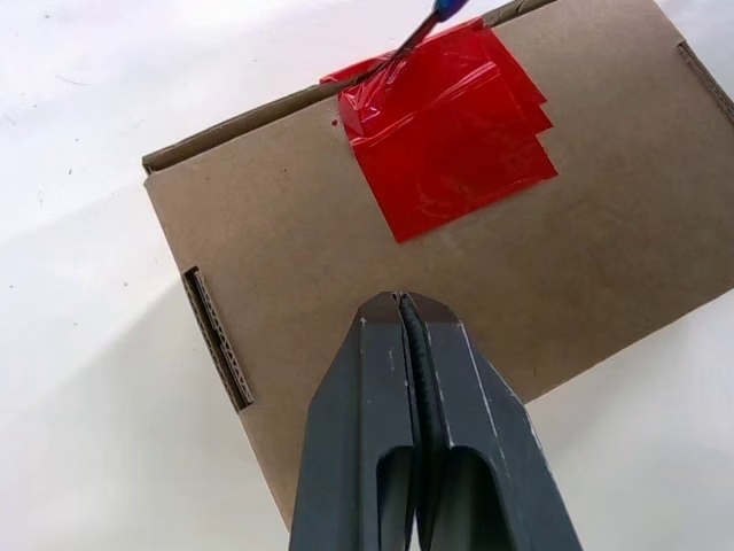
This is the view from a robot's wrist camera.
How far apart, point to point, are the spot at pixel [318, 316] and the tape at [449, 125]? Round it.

About 2 in, straight-line.

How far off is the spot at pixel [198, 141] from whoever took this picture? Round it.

The camera is 5 in from the spot at pixel [198, 141].

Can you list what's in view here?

I can see a brown cardboard box with red tape on it, part of a tool with a blue end, a dark gripper and a white surface.

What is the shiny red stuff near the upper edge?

It looks like overlapping strips of red tape.

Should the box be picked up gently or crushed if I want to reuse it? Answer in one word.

Gently

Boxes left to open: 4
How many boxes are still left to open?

4 boxes

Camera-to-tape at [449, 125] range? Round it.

Depth: 5 in.

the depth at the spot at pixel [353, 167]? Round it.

That's 4 in.

